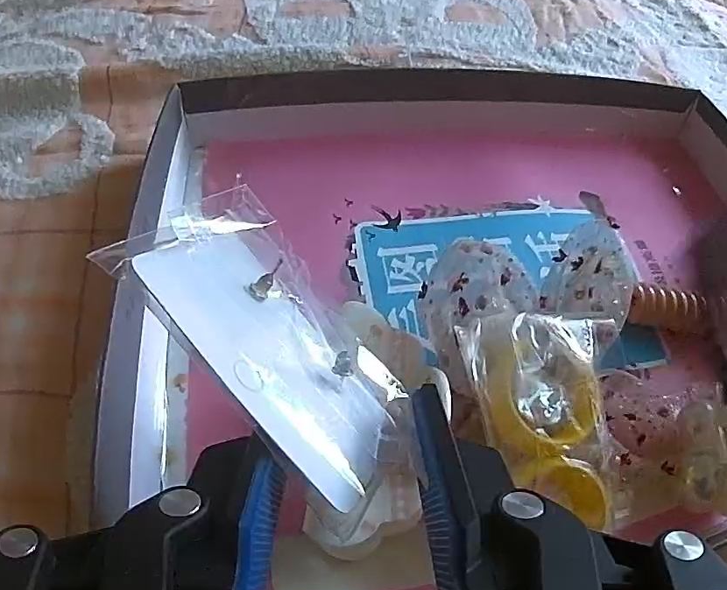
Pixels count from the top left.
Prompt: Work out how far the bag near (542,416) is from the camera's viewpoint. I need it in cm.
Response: 14.4 centimetres

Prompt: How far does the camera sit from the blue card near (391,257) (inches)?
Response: 8.6 inches

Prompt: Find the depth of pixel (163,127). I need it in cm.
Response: 21.5 centimetres

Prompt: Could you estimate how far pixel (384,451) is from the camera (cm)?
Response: 12.0 centimetres

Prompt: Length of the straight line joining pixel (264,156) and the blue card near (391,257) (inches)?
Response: 3.3 inches

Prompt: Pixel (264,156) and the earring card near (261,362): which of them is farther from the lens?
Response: pixel (264,156)

